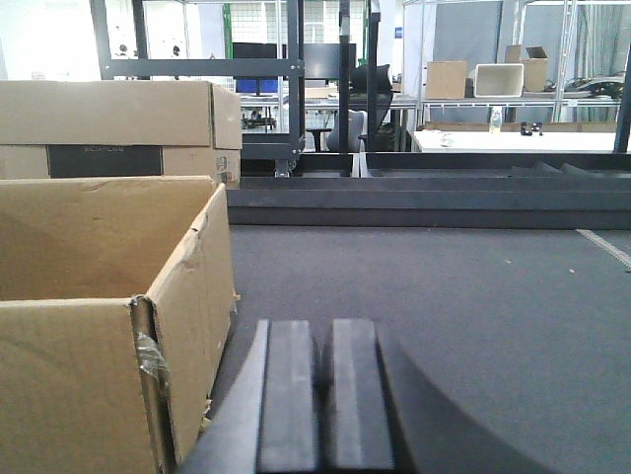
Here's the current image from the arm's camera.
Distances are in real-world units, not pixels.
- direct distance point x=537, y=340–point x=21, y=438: 547mm
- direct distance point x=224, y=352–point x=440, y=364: 255mm
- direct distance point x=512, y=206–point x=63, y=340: 888mm
